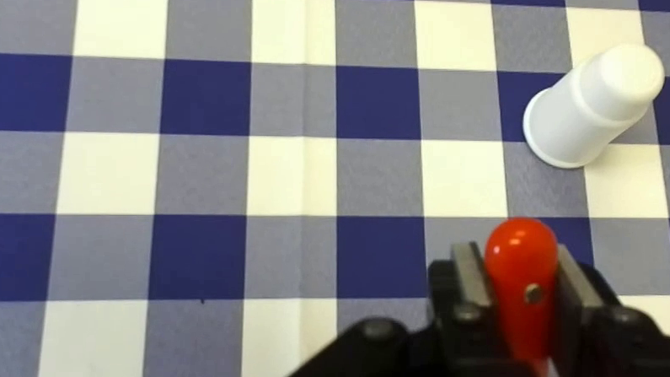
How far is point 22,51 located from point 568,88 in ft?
0.871

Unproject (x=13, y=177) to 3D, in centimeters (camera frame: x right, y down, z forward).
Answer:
(-15.0, -0.5, 30.6)

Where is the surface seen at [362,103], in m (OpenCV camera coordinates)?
(0.015, -0.044, 0.324)

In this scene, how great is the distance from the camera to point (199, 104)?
12.59 inches

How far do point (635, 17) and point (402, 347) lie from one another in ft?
1.015

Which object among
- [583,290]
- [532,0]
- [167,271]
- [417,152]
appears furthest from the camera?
[532,0]

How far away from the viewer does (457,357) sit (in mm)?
109

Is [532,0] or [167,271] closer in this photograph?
[167,271]

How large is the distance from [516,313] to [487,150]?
18.3cm

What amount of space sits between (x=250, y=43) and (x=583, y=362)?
0.249 m

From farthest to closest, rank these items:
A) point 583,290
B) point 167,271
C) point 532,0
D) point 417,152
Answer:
point 532,0 → point 417,152 → point 167,271 → point 583,290

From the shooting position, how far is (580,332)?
132mm

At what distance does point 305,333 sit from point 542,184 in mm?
144

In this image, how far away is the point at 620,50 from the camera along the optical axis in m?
0.258

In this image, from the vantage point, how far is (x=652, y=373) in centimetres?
9.7

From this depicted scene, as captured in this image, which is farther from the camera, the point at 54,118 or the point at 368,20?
the point at 368,20

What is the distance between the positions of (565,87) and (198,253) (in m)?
0.189

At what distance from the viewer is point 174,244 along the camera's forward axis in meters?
0.300

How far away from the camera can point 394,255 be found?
303mm

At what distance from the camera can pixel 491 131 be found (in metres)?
0.322

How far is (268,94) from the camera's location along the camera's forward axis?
32.3 cm

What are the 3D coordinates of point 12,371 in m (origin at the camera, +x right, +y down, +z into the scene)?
(-0.141, 0.081, 0.283)

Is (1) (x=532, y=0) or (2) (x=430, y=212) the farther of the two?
(1) (x=532, y=0)
